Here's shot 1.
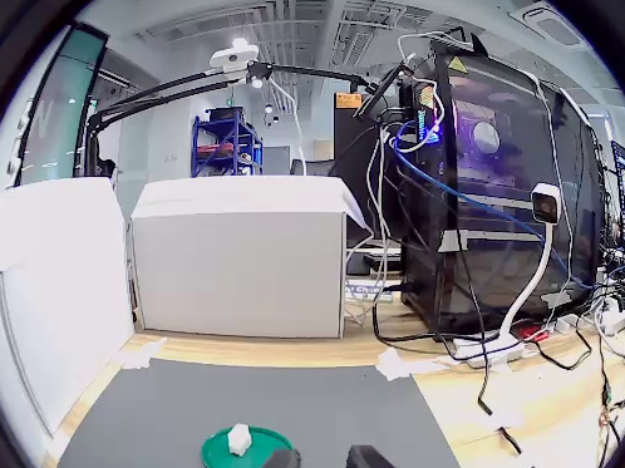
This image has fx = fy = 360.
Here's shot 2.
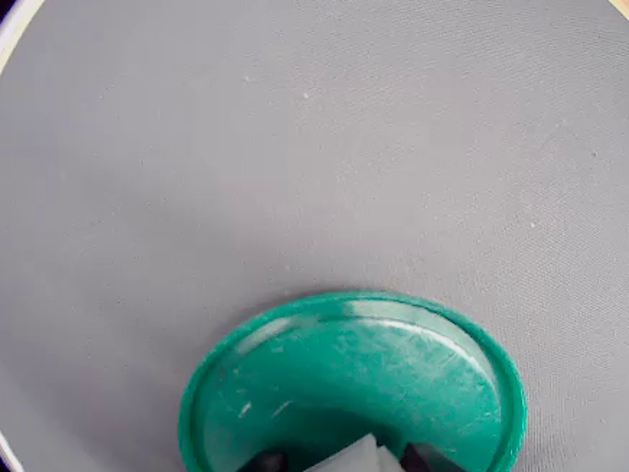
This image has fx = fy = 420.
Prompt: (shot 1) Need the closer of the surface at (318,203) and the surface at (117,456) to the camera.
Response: The surface at (117,456).

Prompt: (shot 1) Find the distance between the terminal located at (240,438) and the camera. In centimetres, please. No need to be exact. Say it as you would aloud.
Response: Twenty-six centimetres.

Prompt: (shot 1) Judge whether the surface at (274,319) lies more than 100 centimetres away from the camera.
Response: No.

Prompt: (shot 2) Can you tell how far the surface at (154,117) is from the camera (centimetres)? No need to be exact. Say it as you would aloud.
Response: Eight centimetres.

